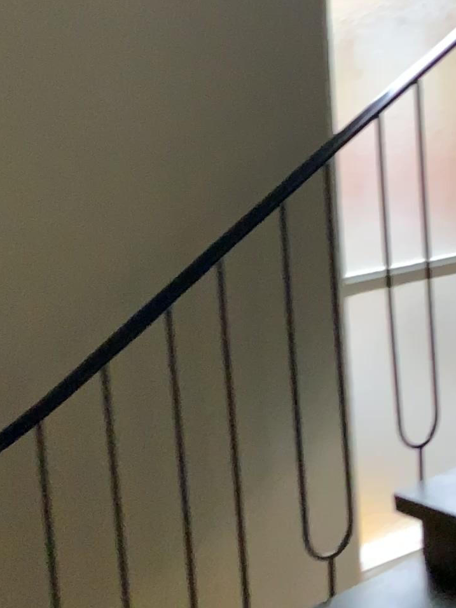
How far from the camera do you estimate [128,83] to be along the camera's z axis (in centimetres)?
218

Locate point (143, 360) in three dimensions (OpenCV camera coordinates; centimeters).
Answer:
(-19, 13, 228)

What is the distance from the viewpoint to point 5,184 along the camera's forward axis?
2050mm

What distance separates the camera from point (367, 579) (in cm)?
233

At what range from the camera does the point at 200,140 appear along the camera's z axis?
7.55 feet

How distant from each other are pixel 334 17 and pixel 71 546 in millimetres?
1582

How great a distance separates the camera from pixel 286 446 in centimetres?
253

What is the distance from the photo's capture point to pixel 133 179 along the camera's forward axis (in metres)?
2.22

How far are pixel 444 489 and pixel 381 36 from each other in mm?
1300

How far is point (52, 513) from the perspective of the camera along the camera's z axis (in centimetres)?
223

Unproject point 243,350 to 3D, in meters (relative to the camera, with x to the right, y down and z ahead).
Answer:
(0.04, 0.11, 2.43)

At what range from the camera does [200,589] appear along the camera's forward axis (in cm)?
251

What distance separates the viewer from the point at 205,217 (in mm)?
2339

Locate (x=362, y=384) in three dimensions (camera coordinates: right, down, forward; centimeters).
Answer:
(41, 24, 311)
